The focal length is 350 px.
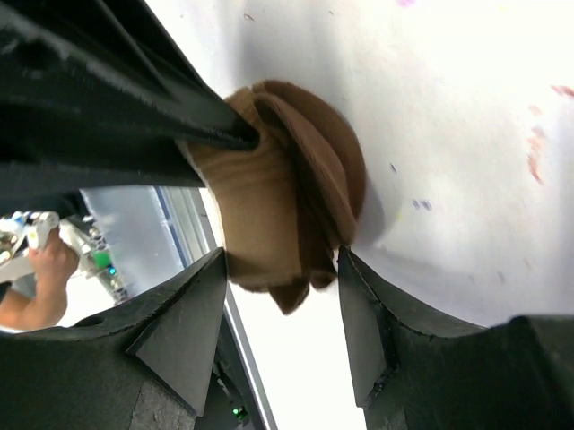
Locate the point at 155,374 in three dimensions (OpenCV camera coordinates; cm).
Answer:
(-3.0, 3.4, 7.4)

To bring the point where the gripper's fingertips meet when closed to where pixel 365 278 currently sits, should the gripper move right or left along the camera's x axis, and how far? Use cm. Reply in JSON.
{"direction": "right", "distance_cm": 2.7}

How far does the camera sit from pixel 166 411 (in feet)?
0.265

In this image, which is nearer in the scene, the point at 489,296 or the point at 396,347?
the point at 396,347

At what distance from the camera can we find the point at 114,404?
62 millimetres

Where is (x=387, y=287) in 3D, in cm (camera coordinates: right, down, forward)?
(2.7, 2.1, 10.0)

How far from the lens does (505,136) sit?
3.69 inches

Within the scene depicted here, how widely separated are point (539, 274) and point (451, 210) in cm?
3.0

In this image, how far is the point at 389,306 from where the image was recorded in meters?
0.085

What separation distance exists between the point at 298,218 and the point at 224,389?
26.7 centimetres

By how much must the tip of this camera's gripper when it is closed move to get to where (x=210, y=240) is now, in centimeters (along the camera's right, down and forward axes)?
(-6.1, 0.3, 12.8)

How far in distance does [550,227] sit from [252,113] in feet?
0.343

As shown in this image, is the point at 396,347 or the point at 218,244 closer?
the point at 396,347

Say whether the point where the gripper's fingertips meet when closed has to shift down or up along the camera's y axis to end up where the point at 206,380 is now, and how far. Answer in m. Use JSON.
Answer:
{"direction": "down", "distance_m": 0.036}

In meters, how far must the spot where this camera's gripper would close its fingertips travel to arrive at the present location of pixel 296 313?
0.080

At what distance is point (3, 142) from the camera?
88 mm

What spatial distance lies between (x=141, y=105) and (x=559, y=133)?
108mm

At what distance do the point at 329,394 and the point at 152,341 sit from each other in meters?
0.182

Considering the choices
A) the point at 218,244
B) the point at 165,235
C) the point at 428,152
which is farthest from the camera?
the point at 165,235

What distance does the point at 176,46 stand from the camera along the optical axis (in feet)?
0.420

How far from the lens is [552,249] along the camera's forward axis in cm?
9.5

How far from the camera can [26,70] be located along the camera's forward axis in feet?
0.247

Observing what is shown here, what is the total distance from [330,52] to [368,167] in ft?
0.143

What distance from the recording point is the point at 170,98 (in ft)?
0.372

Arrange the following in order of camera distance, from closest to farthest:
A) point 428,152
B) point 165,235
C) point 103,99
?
point 103,99
point 428,152
point 165,235

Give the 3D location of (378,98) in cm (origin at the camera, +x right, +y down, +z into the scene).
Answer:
(2.9, -3.9, 11.9)

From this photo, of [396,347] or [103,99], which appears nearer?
[396,347]
